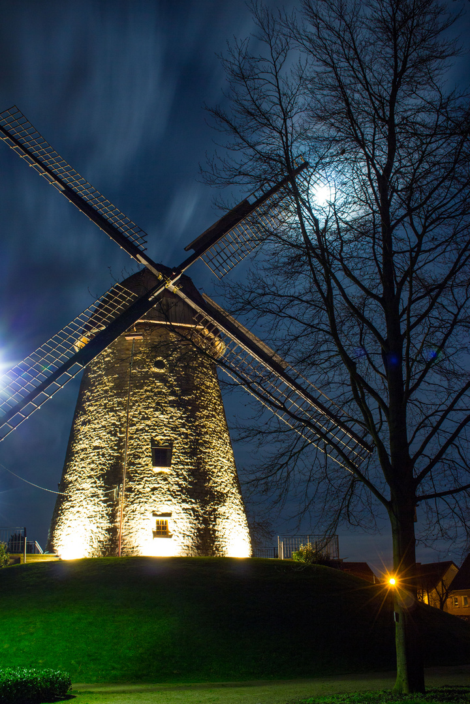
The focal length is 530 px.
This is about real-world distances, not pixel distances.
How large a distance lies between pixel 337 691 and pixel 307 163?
30.1 ft

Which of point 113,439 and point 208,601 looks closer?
point 208,601

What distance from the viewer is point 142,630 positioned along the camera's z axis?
1295 centimetres

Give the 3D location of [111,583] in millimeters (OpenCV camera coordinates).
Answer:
(-3484, 6552, 15094)

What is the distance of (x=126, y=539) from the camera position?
56.0ft

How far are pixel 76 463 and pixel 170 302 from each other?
667 cm

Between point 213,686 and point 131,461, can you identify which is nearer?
point 213,686

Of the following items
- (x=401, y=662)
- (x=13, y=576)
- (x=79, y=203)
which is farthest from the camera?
(x=79, y=203)

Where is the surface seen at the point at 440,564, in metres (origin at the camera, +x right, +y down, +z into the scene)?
(16.54, 17.17, 42.94)

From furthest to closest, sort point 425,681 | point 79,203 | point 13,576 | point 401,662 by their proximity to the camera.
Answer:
point 79,203 → point 13,576 → point 425,681 → point 401,662

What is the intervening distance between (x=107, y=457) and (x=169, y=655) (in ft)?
24.1

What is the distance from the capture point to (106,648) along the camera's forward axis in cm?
1224

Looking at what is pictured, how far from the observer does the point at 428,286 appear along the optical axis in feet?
29.1

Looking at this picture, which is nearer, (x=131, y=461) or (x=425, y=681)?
(x=425, y=681)

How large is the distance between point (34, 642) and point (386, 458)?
374 inches

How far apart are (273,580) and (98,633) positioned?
5.71 m

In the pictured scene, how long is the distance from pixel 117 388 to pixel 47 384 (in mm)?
2535

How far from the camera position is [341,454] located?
8180 mm

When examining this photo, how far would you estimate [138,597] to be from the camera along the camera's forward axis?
47.3 feet

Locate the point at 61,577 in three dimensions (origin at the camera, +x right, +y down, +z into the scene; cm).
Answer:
(-512, 669, 1576)

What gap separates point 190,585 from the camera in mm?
15242

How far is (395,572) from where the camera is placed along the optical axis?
7.84 meters

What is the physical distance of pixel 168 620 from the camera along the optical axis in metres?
13.4
